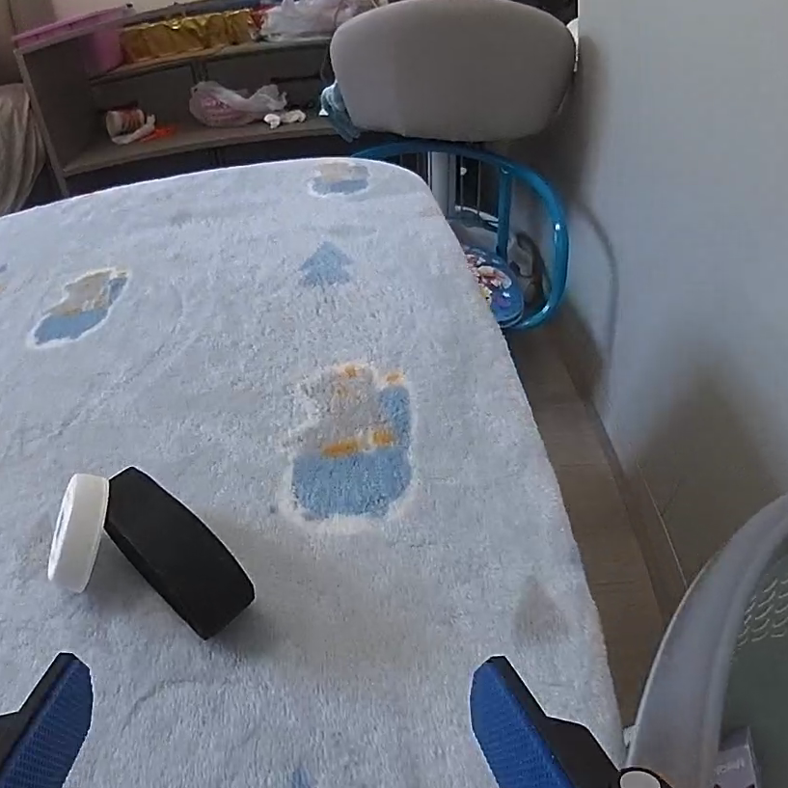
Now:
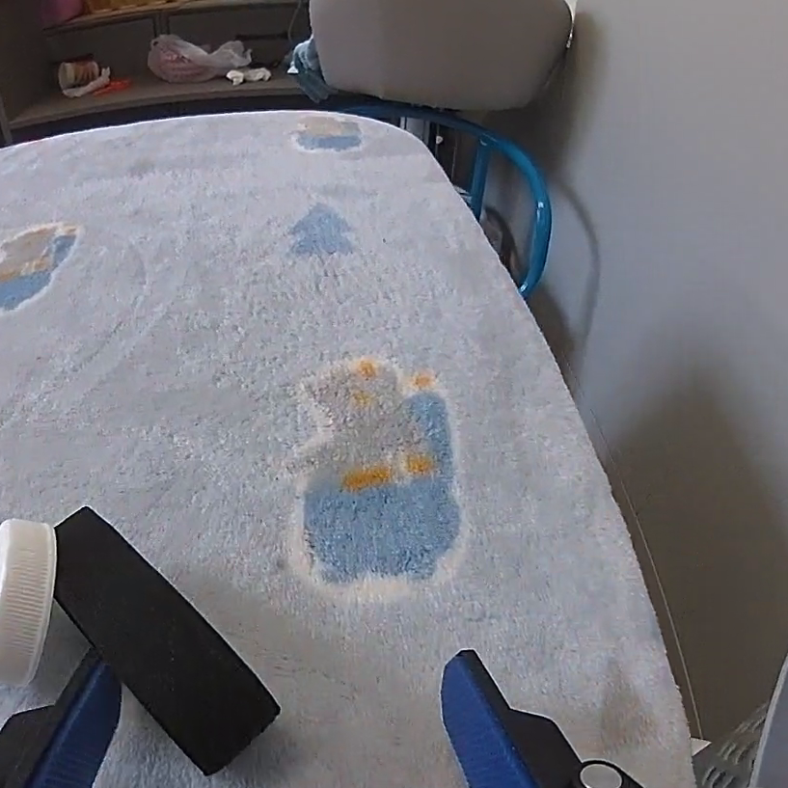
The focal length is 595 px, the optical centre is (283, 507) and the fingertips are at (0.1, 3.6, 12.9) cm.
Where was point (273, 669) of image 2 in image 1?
[262, 579]
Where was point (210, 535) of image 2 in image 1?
[223, 492]
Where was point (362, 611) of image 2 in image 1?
[330, 539]
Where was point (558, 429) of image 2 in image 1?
[503, 408]
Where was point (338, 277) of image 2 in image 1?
[335, 302]
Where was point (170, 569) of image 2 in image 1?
[192, 516]
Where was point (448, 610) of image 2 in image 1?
[396, 538]
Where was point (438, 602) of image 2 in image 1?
[388, 533]
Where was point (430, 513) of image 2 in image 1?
[388, 471]
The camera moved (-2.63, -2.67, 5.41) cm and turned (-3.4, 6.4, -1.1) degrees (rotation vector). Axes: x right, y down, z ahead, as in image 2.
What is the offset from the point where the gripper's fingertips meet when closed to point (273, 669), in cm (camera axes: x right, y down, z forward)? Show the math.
Match in image 1: (262, 579)
Lens distortion: small
Without the rotation = (262, 579) rotated by (3.4, -6.4, 1.1) degrees = (194, 543)
Parallax in y = 543 - 669 = -126 px
Pixels from centre = 543 - 507 = 36 px
Depth = (focal length · move down - pixels from centre · move ahead) / parallax = (595 · (-2.67) - 36 · 5.41) / (-126) = (-1588.65 - 194.76) / (-126) = -1783.41 / (-126) = 14.2 cm
Right of the camera = (x - centre x) · depth / focal length = (273 - 283) · 14.2 / 595 = -0.2 cm
Down from the camera = (y - centre y) · depth / focal length = (669 - 507) · 14.2 / 595 = 3.9 cm
Offset = (right, down, depth) - fingertips = (-0.2, 3.9, 14.2) - (0.1, 3.6, 12.9) = (-0.3, 0.3, 1.3) cm
Between the fingers? maybe
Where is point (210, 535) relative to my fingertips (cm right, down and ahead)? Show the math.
Match in image 1: (223, 492)
Lens distortion: small
Without the rotation = (223, 492) rotated by (3.4, -6.4, 1.1) degrees = (155, 454)
Parallax in y = 454 - 535 = -81 px
Pixels from centre = 454 - 507 = -53 px
Depth = (focal length · move down - pixels from centre · move ahead) / parallax = (595 · (-2.67) - (-53) · 5.41) / (-81) = (-1588.65 - (-286.73)) / (-81) = -1301.92 / (-81) = 16.1 cm
Right of the camera = (x - centre x) · depth / focal length = (210 - 283) · 16.1 / 595 = -2.0 cm
Down from the camera = (y - centre y) · depth / focal length = (535 - 507) · 16.1 / 595 = 0.8 cm
Offset = (right, down, depth) - fingertips = (-2.0, 0.8, 16.1) - (0.1, 3.6, 12.9) = (-2.1, -2.8, 3.2) cm
Between the fingers? no
